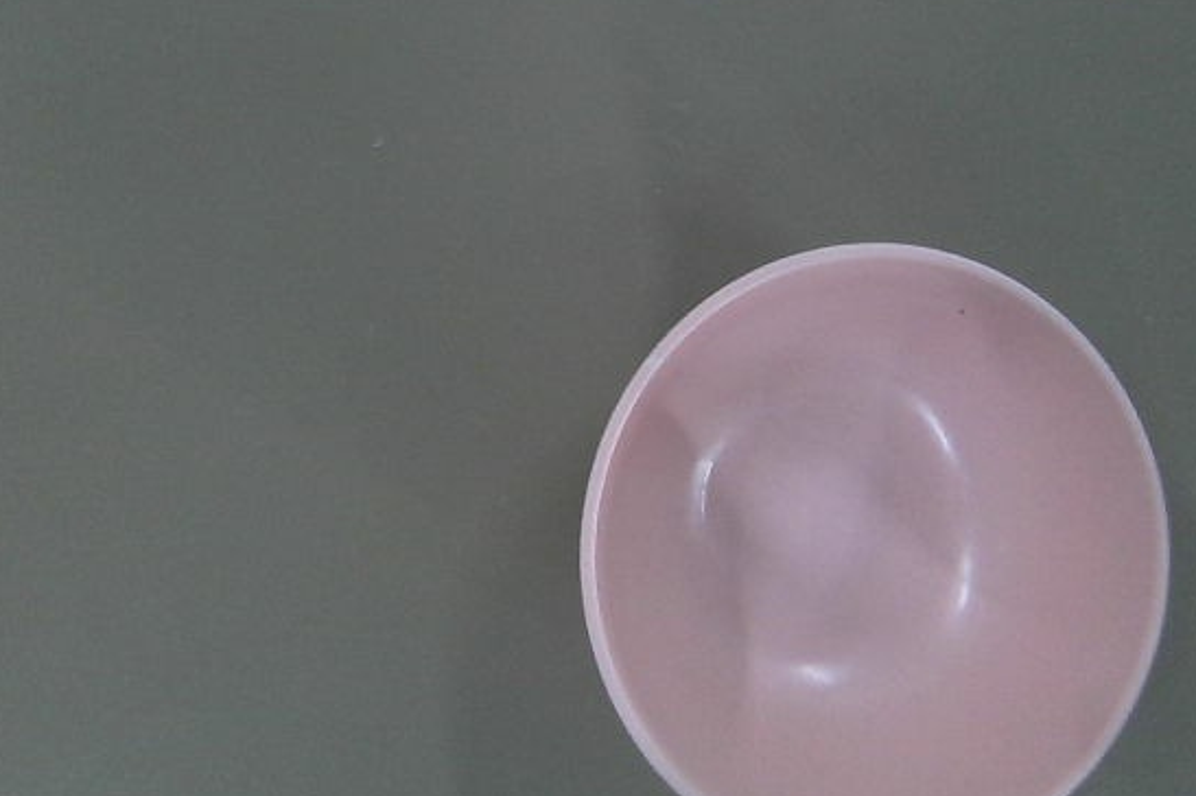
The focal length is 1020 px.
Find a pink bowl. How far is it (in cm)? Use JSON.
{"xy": [873, 552], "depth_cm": 27.1}
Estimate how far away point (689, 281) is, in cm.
27.5
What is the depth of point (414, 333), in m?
0.266
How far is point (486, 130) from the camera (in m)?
0.270
